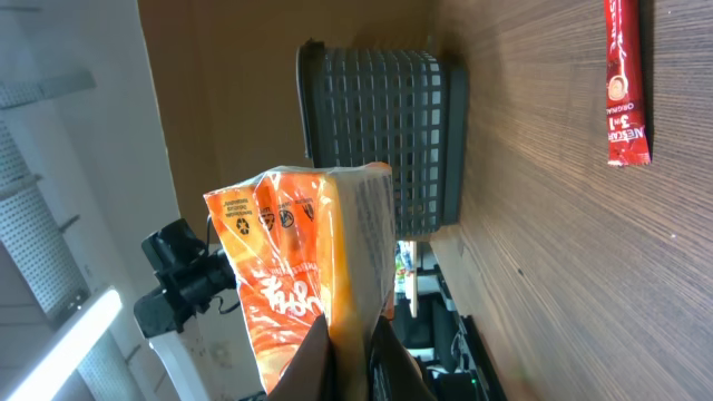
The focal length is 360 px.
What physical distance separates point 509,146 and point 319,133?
30.6 centimetres

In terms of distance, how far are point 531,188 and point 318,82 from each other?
35.9 cm

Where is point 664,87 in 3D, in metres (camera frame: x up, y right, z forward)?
(0.068, 0.188, 0.216)

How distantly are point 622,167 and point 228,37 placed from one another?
912mm

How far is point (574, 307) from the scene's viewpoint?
0.33 m

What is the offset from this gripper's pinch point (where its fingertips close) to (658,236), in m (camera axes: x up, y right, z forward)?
(0.012, 0.195, 0.133)

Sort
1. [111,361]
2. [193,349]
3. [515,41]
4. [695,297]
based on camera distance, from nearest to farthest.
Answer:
[695,297] < [515,41] < [193,349] < [111,361]

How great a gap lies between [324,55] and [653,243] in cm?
53.0

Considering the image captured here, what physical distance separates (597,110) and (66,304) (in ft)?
9.13

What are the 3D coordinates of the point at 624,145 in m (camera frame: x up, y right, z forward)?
(0.037, 0.185, 0.243)

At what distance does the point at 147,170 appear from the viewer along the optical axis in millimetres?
2445

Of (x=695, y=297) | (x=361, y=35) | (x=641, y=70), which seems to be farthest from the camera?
(x=361, y=35)

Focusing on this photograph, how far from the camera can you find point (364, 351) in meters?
0.08

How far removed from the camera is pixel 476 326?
656 mm

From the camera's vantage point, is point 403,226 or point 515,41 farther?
point 403,226

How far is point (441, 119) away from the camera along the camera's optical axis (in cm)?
63.0

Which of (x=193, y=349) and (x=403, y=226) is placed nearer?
(x=193, y=349)

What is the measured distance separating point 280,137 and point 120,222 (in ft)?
7.07

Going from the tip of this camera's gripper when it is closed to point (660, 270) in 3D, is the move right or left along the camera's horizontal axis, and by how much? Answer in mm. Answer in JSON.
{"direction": "right", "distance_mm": 196}

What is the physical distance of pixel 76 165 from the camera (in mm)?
2414

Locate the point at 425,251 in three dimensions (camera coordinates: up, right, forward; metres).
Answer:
(-0.353, 0.496, 2.493)

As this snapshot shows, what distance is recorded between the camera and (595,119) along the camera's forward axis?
28.1 cm

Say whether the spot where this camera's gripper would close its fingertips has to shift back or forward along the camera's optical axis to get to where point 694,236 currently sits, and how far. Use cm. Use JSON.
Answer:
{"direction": "forward", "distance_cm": 10.9}

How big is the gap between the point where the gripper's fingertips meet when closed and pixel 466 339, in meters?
0.61

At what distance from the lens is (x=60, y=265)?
2.18 meters

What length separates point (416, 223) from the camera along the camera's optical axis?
72.7 centimetres

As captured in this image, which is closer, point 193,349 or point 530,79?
point 530,79
